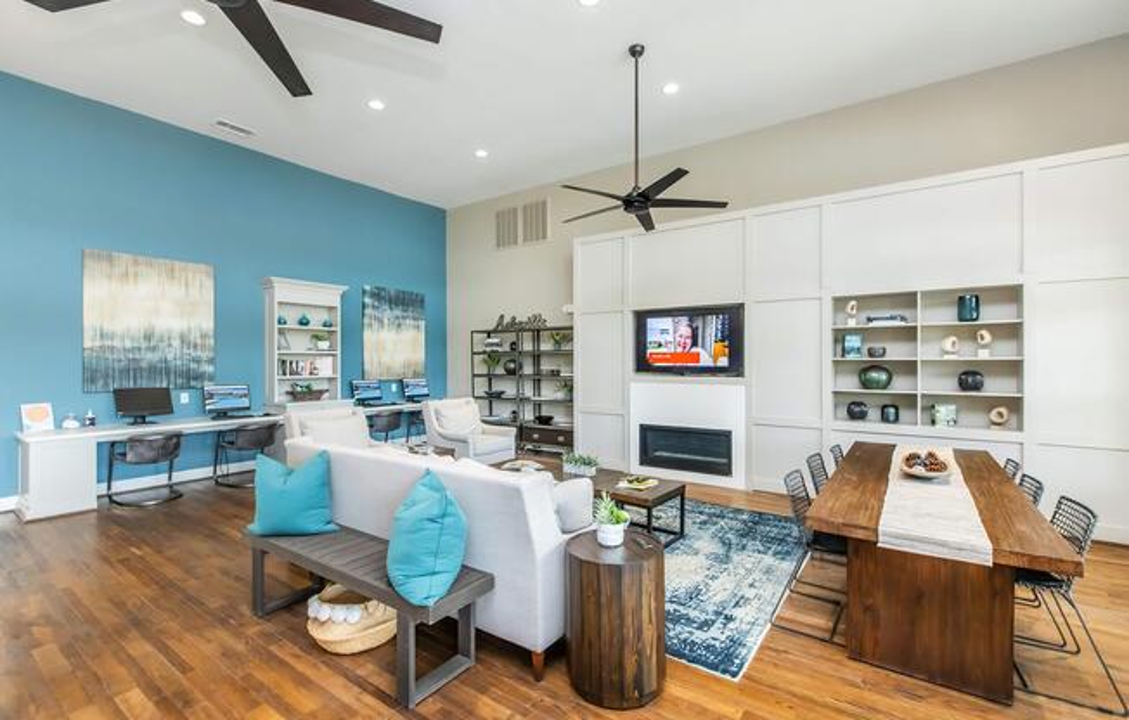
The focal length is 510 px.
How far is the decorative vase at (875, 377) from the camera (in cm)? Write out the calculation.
Endpoints: (858, 377), (893, 377)
True span ≈ 32.5 cm
Span in pixels = 893 − 858 = 35 px
Depth = focal length × true span / span in pixels = 510 × 32.5 / 35 = 473.6 cm
